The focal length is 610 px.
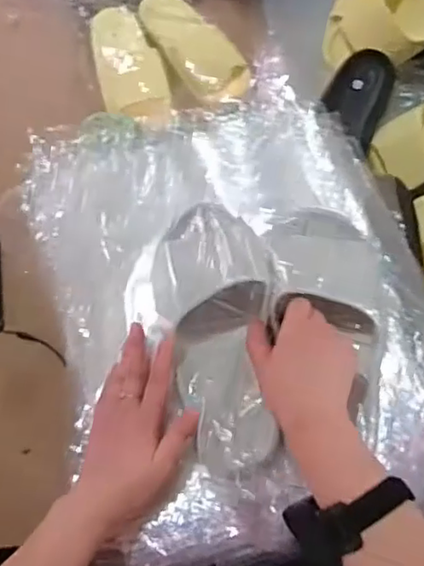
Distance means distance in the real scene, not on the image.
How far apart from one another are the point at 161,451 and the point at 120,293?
174 mm

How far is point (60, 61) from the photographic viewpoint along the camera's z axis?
4.108ft

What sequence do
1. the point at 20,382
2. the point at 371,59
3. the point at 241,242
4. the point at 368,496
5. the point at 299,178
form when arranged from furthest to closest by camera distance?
the point at 371,59 > the point at 20,382 > the point at 299,178 > the point at 241,242 > the point at 368,496

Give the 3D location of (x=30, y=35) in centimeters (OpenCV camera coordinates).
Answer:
(-34.2, -46.4, 120.6)

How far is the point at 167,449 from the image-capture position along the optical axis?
525mm

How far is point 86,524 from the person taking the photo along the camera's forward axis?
483mm

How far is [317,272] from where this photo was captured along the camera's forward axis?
57.2cm

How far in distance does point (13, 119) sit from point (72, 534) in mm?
931

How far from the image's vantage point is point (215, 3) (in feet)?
3.92

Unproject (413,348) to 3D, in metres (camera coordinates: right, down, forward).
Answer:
(0.198, 0.064, 0.594)

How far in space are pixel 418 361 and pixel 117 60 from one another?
0.70 meters

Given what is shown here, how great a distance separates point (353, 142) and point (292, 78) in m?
0.38

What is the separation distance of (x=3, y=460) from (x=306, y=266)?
1.696 feet

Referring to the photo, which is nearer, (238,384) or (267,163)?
(238,384)

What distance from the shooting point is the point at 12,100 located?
1200 millimetres

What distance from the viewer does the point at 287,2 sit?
111.0cm

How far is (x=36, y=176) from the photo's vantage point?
636 mm

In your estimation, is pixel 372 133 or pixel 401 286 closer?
pixel 401 286

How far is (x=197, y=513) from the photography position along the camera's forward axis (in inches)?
20.86

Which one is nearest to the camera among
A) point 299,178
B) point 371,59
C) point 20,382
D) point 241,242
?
point 241,242

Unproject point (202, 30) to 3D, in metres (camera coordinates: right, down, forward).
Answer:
(-0.016, -0.452, 1.146)

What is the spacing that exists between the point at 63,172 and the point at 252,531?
0.40m

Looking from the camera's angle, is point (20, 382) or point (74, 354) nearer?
point (74, 354)
